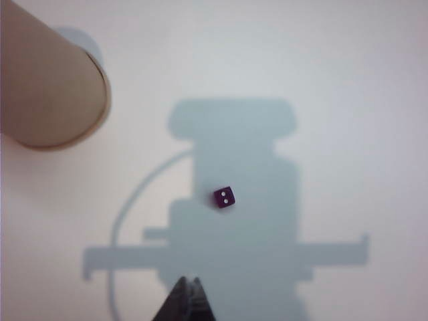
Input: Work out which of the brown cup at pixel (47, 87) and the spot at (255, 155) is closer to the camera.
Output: brown cup at pixel (47, 87)
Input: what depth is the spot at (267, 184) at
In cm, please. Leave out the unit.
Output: 21.1
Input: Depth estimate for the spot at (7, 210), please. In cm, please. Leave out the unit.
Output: 20.5
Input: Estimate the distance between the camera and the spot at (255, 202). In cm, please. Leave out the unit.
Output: 21.0
